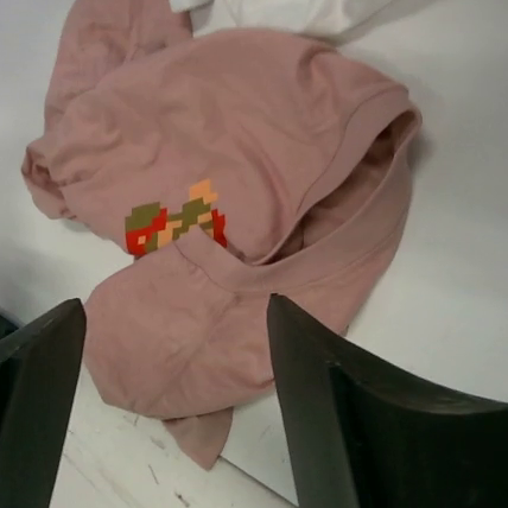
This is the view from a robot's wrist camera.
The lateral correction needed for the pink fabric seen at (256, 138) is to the right.
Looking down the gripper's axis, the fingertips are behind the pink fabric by 18.3 centimetres.
